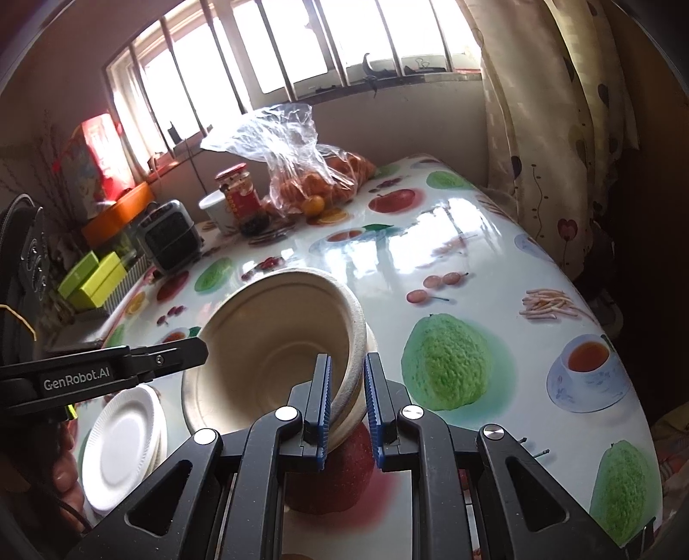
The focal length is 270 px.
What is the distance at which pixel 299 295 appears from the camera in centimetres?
18.2

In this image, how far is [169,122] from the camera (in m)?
0.56

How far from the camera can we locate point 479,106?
49.5 centimetres

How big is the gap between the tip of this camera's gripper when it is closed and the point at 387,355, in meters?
0.10

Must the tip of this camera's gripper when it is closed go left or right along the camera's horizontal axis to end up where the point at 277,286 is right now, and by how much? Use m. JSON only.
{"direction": "left", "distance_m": 0.048}

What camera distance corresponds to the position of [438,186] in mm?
404

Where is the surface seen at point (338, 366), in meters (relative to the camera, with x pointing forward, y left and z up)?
(0.164, 0.003, -0.047)

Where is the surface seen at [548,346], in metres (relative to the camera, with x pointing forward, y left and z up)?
(0.162, -0.163, -0.043)

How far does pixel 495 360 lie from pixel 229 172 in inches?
18.72

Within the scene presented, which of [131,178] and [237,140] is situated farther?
[131,178]

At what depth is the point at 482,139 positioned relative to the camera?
552 millimetres

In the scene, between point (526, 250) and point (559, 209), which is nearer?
point (526, 250)

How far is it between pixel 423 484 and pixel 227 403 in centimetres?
15.3

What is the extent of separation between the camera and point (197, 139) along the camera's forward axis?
596mm

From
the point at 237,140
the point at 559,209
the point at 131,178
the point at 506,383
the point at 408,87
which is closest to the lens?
the point at 506,383

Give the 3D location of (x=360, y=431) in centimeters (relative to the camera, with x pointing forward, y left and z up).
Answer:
(17.3, -1.2, -10.0)

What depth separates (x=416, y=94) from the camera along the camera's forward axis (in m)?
0.51

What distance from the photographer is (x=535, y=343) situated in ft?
0.56

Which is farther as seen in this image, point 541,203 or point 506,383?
point 541,203

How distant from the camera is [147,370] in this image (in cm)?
10.1

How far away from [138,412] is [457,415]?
32.8cm

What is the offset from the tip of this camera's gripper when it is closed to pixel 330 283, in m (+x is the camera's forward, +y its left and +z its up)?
(0.031, 0.009, 0.042)

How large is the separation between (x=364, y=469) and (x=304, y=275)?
0.456 ft

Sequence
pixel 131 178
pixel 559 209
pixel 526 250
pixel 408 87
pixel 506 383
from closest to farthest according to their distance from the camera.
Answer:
pixel 506 383
pixel 526 250
pixel 559 209
pixel 408 87
pixel 131 178

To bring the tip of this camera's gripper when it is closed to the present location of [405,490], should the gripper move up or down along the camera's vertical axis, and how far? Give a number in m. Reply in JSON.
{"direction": "down", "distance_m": 0.090}

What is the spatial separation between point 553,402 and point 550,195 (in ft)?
1.30

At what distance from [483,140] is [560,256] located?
0.39m
